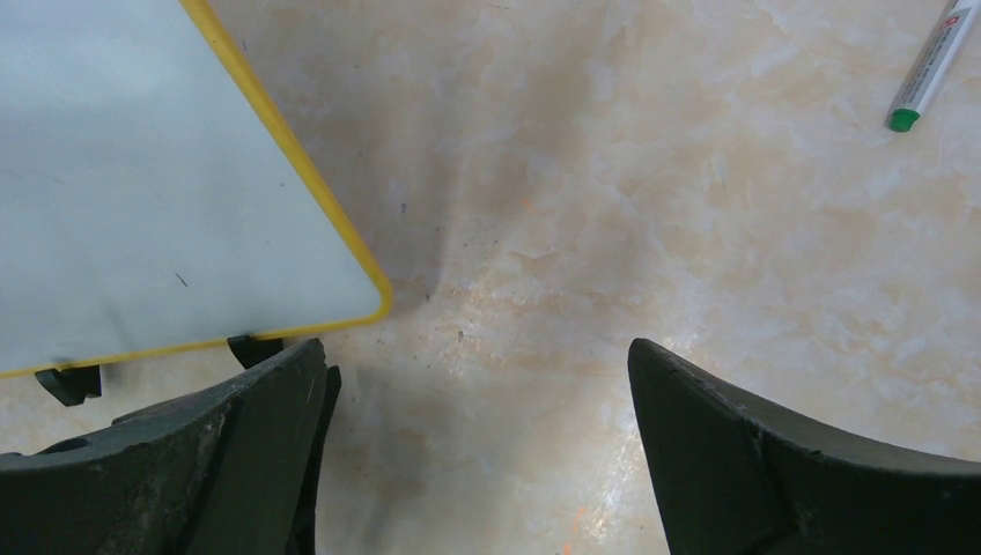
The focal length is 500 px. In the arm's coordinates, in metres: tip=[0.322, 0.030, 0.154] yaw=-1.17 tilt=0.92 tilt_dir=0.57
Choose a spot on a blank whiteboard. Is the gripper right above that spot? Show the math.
Blank whiteboard: pixel (182, 245)
Where the gripper would land: (533, 325)
Error right in the image: about -0.160 m
Error up in the image: about 0.040 m
Image right, in the arm's axes = (cos(yaw), sin(yaw)) = (cos(-1.17), sin(-1.17)) = (0.390, -0.921)
Image up, in the arm's axes = (-sin(yaw), cos(yaw)) = (0.921, 0.390)
Move = error right * image right + error up * image up = -0.160 * (0.390, -0.921) + 0.040 * (0.921, 0.390) = (-0.026, 0.163) m
Target = tip + move = (0.322, 0.030) + (-0.026, 0.163) = (0.296, 0.193) m
Length of the move = sqrt((-0.026)^2 + 0.163^2) = 0.165 m
Lined up (within 0.02 m)? 0.165 >= 0.02, so no
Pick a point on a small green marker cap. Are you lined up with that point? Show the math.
Small green marker cap: pixel (904, 116)
Where the gripper would land: (533, 325)
Error right in the image: about 0.182 m
Error up in the image: about 0.105 m
Image right, in the arm's axes = (cos(yaw), sin(yaw)) = (cos(-1.17), sin(-1.17)) = (0.390, -0.921)
Image up, in the arm's axes = (-sin(yaw), cos(yaw)) = (0.921, 0.390)
Move = error right * image right + error up * image up = 0.182 * (0.390, -0.921) + 0.105 * (0.921, 0.390) = (0.168, -0.127) m
Target = tip + move = (0.322, 0.030) + (0.168, -0.127) = (0.490, -0.097) m
Length of the move = sqrt(0.168^2 + (-0.127)^2) = 0.211 m
Lined up (within 0.02 m)? 0.211 >= 0.02, so no
